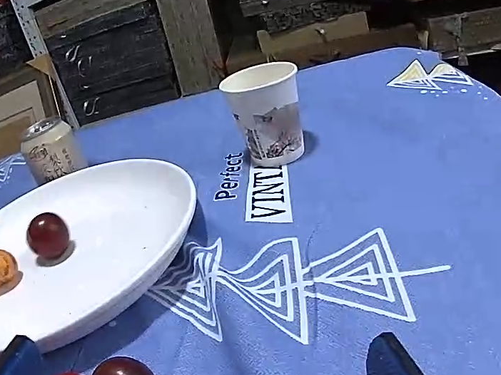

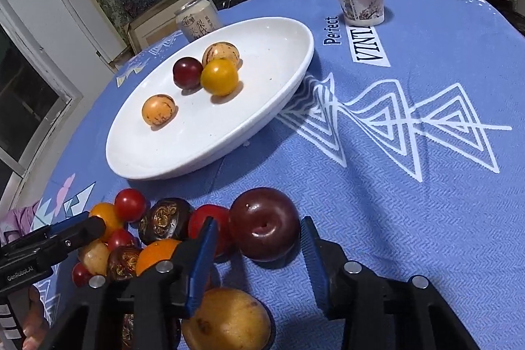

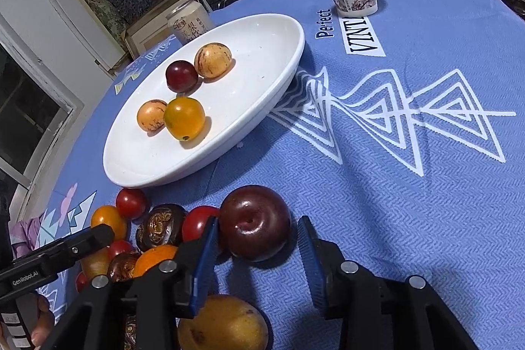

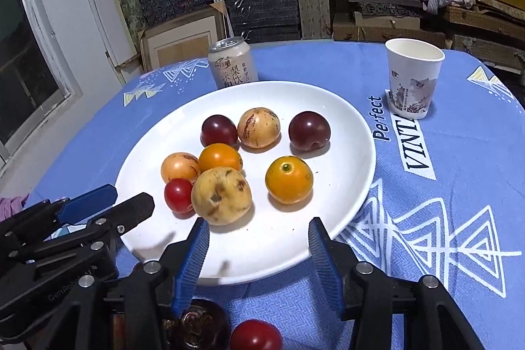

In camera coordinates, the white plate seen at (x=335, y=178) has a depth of 195 mm.
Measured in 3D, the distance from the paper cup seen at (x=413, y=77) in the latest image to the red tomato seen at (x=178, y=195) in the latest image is 261 mm.
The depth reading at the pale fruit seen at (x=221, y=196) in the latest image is 160 mm.
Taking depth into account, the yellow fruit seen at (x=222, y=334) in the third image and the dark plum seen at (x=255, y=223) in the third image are 56 mm apart.
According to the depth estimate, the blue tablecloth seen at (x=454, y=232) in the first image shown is 258 mm from the camera.
